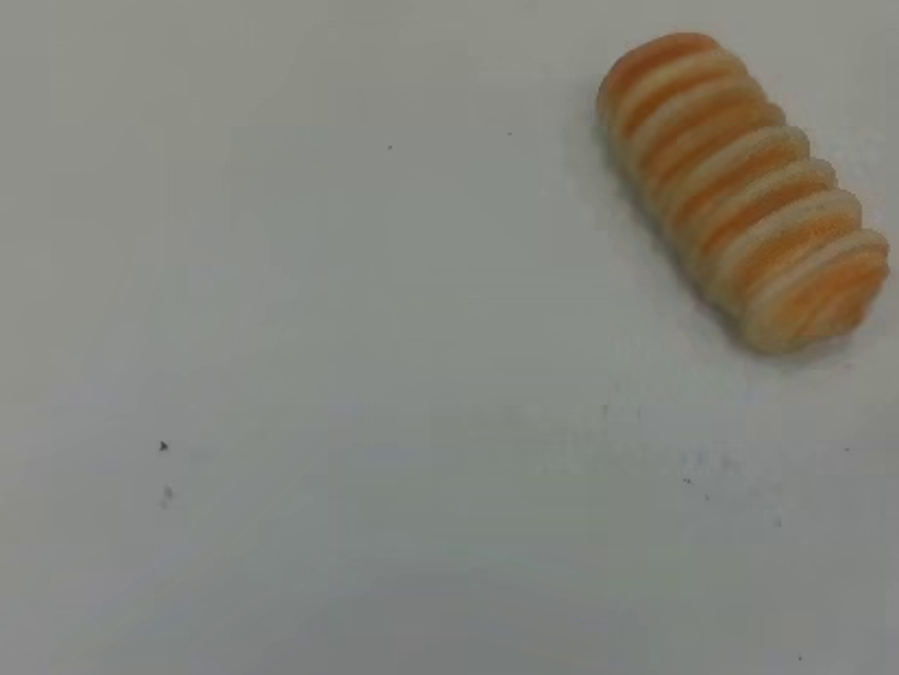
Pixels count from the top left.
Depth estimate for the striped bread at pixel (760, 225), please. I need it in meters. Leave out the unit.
0.481
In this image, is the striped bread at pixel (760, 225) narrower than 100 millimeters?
Yes.
